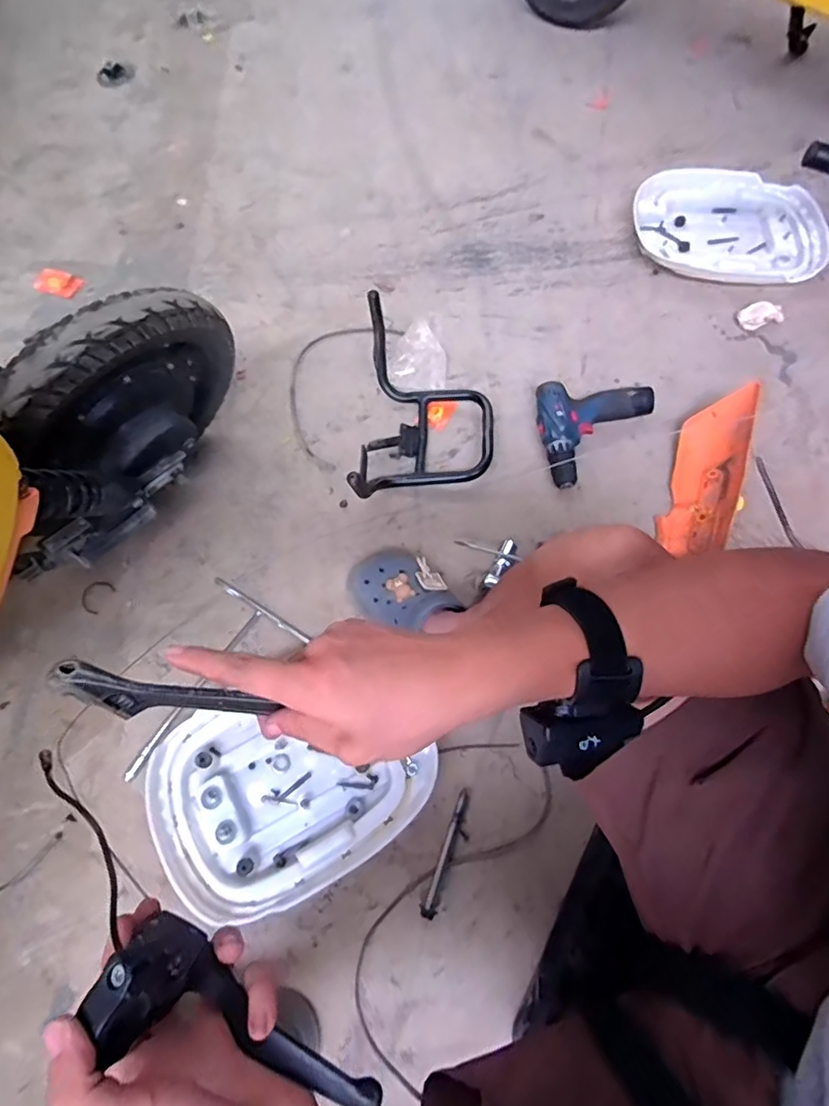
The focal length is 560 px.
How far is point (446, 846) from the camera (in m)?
0.706
